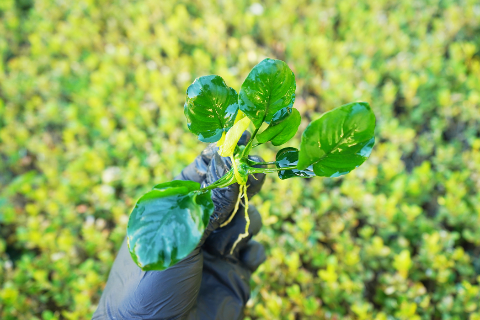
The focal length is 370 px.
Of the green leaf located at (168, 223) and the spot at (229, 192), the camera is closer to the green leaf located at (168, 223).
The direct distance between the green leaf located at (168, 223) and the leaf stem located at (269, 170) works out to 6 cm.
From where the picture was taken, the leaf stem located at (269, 170) is about 19 cm away.
The Euclidean distance from the spot at (155, 245) to the spot at (229, 192) measures 9 cm.
The z-distance from the camera to the spot at (167, 247) is 16 cm.
The scene depth at the spot at (137, 237) is 16 cm.
Along the camera's viewing axis, the spot at (155, 245) is 16 cm out.
